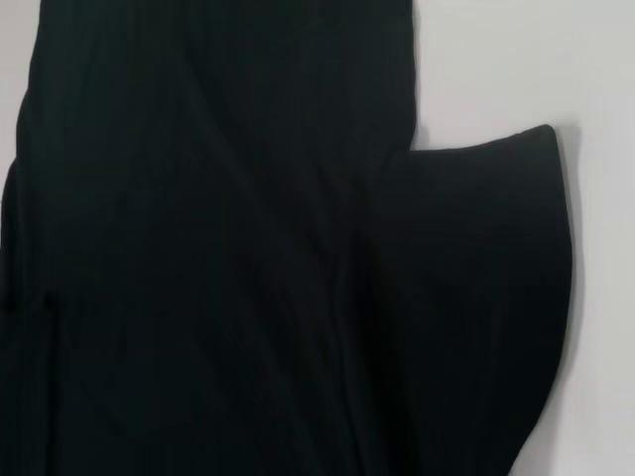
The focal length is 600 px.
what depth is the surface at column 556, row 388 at Around 239 mm
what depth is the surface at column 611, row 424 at Around 222 mm
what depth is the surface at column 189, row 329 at Around 397 mm
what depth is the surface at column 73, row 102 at Around 633 mm
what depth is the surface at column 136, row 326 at Around 438 mm
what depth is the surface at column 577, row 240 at Around 248 mm
